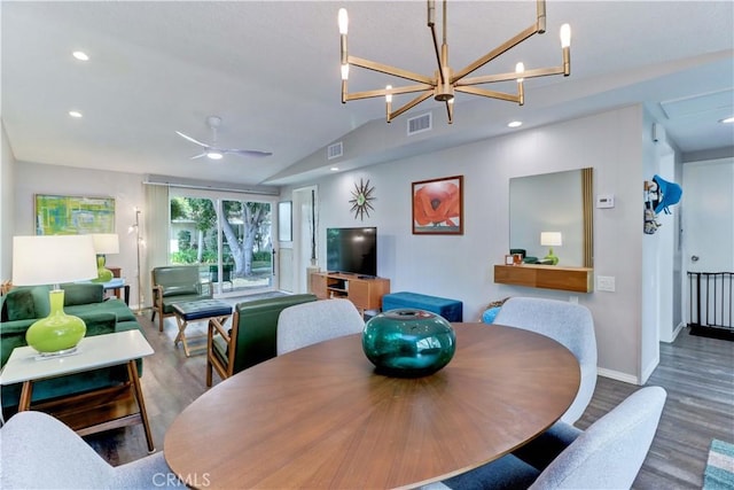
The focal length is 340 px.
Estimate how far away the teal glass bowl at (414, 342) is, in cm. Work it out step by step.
Edges: (362, 342), (456, 342)
Actual size ≈ 33.7 cm
Size in the image = 456 - 362 = 94 px
Distance from the camera = focal length × actual size / size in the image = 340 × 33.7 / 94 = 121.9 cm
